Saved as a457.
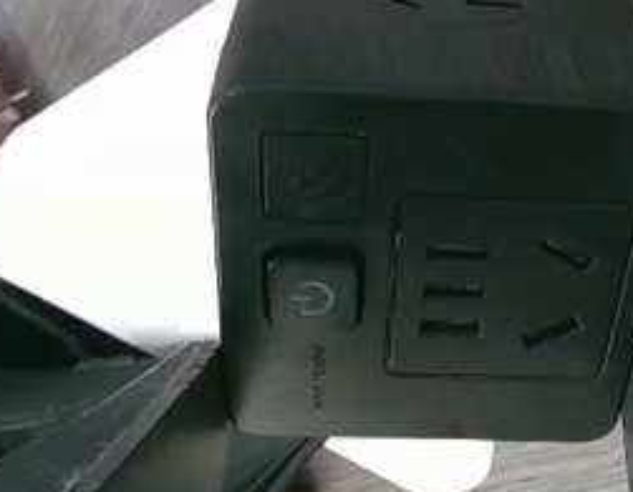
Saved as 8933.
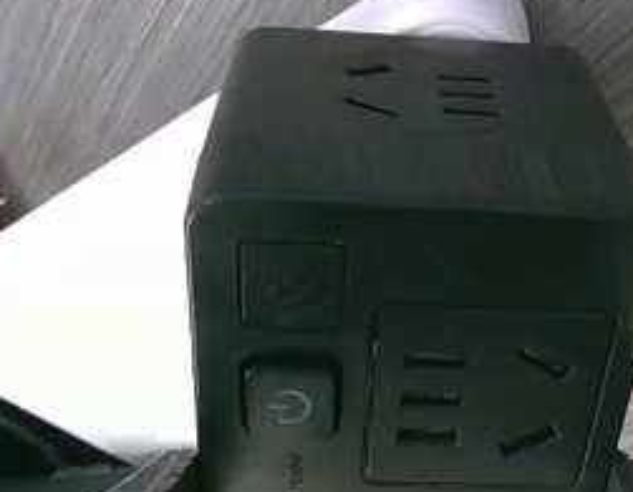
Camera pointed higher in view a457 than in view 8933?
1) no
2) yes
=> 1) no
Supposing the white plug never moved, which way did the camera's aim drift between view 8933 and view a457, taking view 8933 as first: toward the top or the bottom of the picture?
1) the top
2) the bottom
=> 2) the bottom
